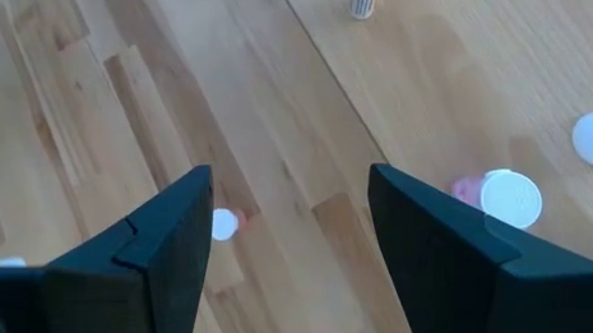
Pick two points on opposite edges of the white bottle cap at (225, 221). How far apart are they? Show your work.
Actual span ~ 2.7 cm
Endpoints: (224, 241), (227, 209)
Span in pixels = sqrt((227 - 224)**2 + (241 - 209)**2) = 32 px
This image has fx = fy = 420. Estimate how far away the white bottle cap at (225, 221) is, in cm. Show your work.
Distance from the camera = focal length * actual span / span in pixels = 420 * 2.7 / 32 = 35.4 cm
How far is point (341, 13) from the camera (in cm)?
27.9
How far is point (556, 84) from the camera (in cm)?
25.0
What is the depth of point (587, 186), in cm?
23.8
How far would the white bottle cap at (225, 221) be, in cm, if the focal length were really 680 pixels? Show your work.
Distance from the camera = focal length * actual span / span in pixels = 680 * 2.7 / 32 = 57.4 cm
